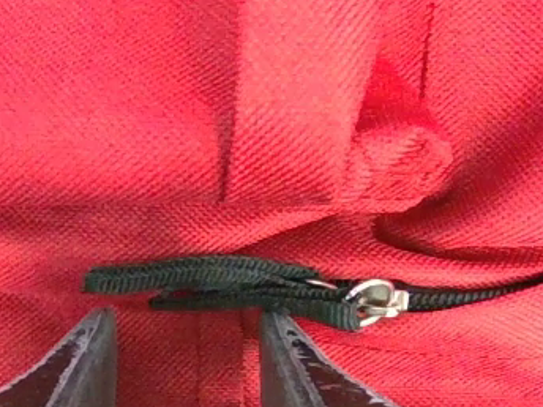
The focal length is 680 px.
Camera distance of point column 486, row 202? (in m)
around 0.136 m
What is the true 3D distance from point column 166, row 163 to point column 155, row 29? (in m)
around 0.023 m
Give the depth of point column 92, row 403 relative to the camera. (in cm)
around 10.5 cm
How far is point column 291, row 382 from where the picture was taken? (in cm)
around 10.3 cm
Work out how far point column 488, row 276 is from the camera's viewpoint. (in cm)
around 14.0 cm
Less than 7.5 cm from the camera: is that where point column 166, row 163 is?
no
